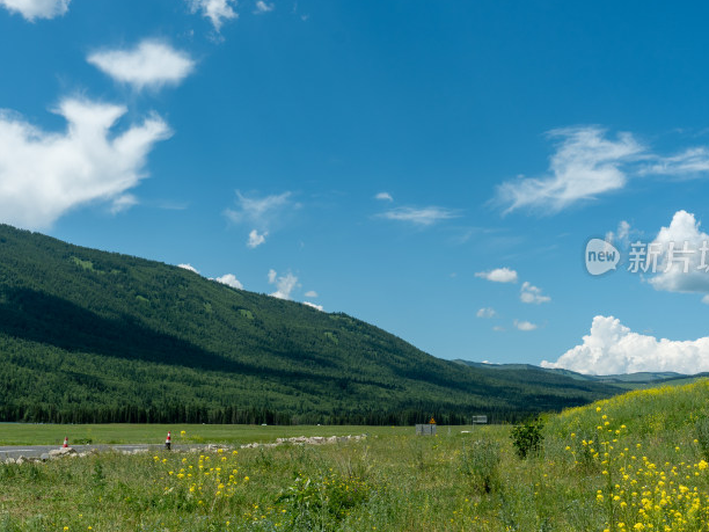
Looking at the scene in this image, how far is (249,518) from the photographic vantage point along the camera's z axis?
10.2 m

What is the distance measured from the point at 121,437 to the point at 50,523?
37.7 m

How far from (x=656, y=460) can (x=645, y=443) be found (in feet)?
10.4

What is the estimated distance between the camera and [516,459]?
50.4ft

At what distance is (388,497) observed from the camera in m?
10.0

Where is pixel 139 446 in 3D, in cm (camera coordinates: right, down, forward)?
(-1153, 971, 3102)

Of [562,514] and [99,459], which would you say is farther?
[99,459]

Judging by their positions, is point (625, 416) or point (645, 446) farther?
point (625, 416)

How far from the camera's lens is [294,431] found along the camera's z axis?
222 feet

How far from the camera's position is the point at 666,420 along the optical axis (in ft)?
63.4

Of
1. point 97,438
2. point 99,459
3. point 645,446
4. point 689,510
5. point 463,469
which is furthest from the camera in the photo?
point 97,438

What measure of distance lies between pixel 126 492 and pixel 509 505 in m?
8.98

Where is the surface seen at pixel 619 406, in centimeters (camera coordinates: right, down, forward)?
(1086, 574, 2272)

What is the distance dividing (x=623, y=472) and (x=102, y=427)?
2736 inches

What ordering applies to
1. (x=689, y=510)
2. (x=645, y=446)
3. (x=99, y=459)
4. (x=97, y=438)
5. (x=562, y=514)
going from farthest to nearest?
(x=97, y=438) → (x=99, y=459) → (x=645, y=446) → (x=562, y=514) → (x=689, y=510)

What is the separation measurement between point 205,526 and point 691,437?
13.8 m

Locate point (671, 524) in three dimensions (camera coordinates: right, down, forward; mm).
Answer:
(3821, 3111, 6677)

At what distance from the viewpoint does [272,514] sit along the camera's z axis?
9.89 meters

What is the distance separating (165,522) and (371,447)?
13136 millimetres

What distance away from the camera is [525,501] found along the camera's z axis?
32.0 feet

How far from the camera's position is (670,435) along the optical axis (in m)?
17.1

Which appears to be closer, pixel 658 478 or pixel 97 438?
pixel 658 478

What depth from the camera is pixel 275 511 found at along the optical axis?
33.7ft
